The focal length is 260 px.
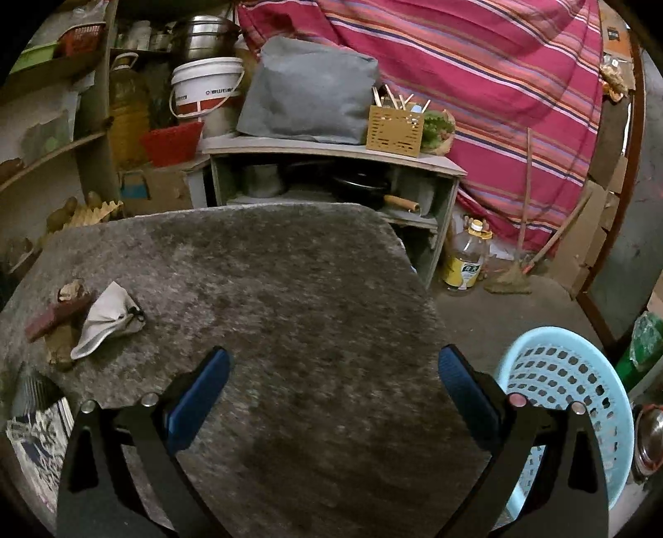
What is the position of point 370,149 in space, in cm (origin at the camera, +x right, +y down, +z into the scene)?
(10.7, -34.6, 65.6)

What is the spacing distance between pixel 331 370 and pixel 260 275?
0.451 ft

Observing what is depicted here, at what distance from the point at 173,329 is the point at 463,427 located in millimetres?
260

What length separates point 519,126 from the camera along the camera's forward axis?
79.2cm

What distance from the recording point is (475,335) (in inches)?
33.62

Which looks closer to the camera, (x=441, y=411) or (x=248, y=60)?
(x=441, y=411)

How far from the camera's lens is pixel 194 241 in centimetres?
32.1

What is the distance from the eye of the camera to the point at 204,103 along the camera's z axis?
0.691m

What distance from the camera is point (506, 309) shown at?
97.0cm

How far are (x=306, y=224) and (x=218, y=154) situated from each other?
1.737ft

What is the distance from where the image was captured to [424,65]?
27.84 inches

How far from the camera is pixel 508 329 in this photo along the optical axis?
0.875 metres

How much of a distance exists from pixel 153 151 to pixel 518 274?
64.59 inches

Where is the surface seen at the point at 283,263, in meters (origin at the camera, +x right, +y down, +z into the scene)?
(-0.057, -0.009, 0.292)

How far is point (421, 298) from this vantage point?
0.845 ft

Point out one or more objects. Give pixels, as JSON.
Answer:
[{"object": "blue basket", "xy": [580, 373]}]

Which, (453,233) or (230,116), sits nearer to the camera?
(230,116)

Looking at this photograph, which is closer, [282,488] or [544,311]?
[282,488]
